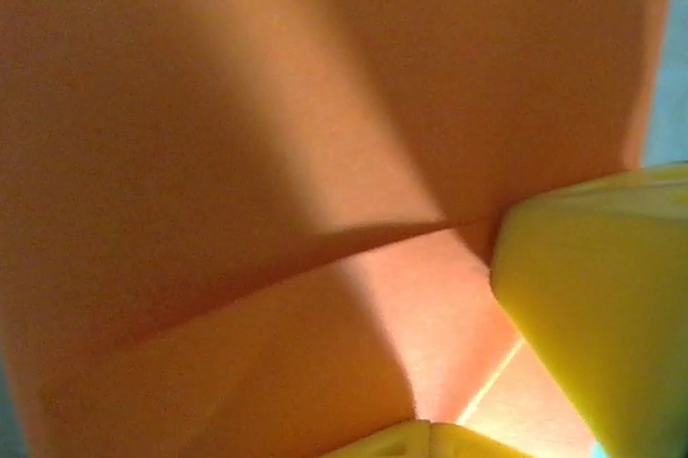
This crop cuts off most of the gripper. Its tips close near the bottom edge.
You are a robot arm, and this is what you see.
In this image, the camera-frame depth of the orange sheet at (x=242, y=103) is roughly 5.9 cm.
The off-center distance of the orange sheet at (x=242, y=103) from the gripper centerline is 2.1 cm left.
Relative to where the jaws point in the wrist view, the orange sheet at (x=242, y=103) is 6.1 cm up.
